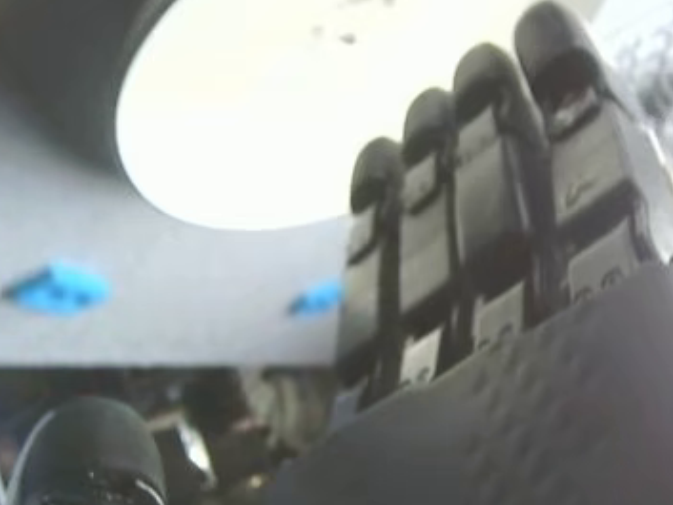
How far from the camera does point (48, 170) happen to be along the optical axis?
248 millimetres

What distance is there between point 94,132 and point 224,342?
1.115 feet

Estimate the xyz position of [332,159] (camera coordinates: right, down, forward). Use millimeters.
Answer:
(-1, -43, 290)

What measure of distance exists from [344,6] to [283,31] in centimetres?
2.3

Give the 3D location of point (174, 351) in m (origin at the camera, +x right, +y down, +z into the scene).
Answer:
(-0.129, 0.080, 0.521)

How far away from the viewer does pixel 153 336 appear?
46.7 cm

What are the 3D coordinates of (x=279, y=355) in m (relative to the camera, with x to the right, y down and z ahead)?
(-0.063, 0.115, 0.709)

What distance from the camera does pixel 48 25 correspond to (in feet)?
0.62

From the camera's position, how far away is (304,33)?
0.23 metres

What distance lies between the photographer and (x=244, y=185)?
0.863 feet

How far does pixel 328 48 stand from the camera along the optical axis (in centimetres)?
23.9

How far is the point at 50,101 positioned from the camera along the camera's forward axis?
21.6 cm

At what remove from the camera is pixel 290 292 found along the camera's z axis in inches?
20.27

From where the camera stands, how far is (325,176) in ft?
0.96

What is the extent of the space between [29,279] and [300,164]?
0.466 ft
